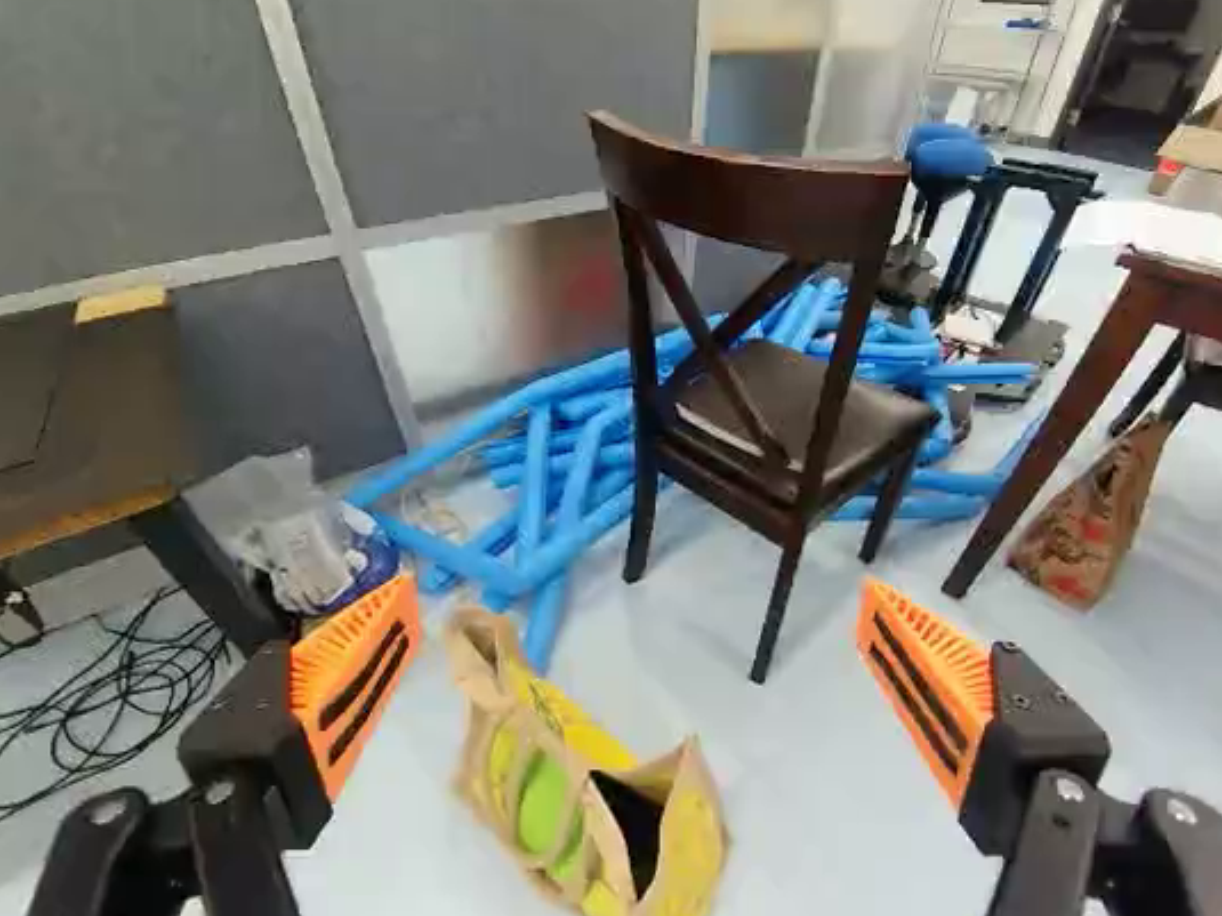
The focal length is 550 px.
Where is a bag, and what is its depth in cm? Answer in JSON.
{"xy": [622, 839], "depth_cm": 59.9}
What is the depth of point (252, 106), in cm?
87.2
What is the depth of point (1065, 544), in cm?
116.5
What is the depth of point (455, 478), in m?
1.503
